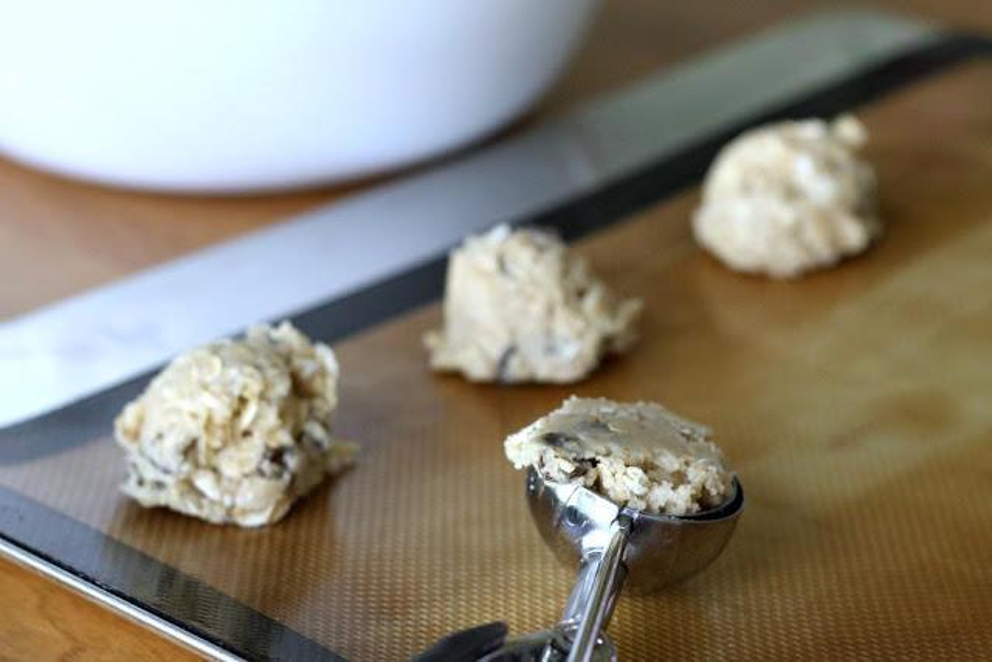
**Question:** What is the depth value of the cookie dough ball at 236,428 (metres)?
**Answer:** 0.408

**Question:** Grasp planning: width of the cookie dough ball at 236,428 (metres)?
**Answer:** 0.050

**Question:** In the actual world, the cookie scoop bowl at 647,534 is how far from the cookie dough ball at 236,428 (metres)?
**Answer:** 0.092

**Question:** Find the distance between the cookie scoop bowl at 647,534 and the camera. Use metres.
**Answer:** 0.375

